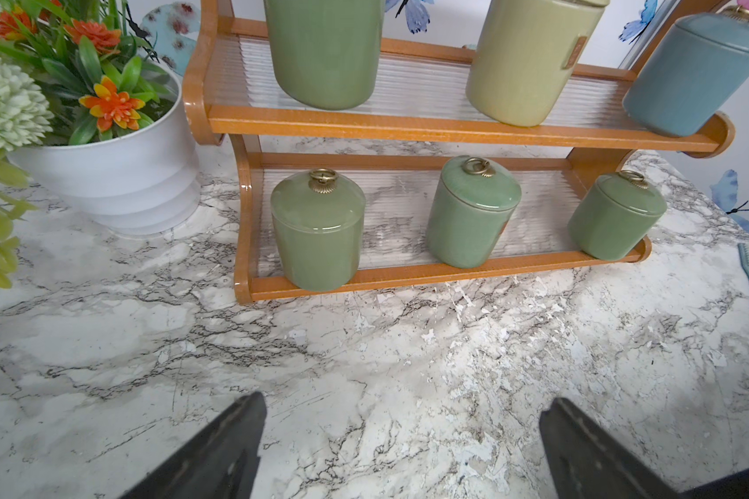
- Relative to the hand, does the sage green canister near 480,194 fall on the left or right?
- In the photo, the sage green canister near 480,194 is found to the right of the gripper.
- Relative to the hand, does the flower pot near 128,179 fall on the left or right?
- In the photo, the flower pot near 128,179 is found to the left of the gripper.
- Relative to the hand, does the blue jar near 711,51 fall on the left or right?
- In the photo, the blue jar near 711,51 is found to the right of the gripper.
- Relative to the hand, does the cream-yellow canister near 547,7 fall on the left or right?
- In the photo, the cream-yellow canister near 547,7 is found to the right of the gripper.
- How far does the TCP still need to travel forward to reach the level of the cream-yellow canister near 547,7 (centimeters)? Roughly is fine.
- Along the tool axis, the cream-yellow canister near 547,7 sits beyond the tool tip by 17 centimeters.
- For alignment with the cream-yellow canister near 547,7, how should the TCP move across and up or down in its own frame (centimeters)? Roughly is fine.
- The sideways and vertical offset from the gripper's axis to the cream-yellow canister near 547,7 is 9 centimeters to the right and 13 centimeters up.
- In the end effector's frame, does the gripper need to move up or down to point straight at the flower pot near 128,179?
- For pointing at the flower pot near 128,179, the required vertical shift in gripper coordinates is up.
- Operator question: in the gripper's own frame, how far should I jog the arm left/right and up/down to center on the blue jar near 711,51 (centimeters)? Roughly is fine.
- Aligning the claw with the blue jar near 711,51 in the gripper's frame takes 26 centimeters to the right and 11 centimeters up.
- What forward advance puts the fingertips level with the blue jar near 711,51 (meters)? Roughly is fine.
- Depth-wise, along the approach, the blue jar near 711,51 lies in front of the fingers by 0.22 meters.
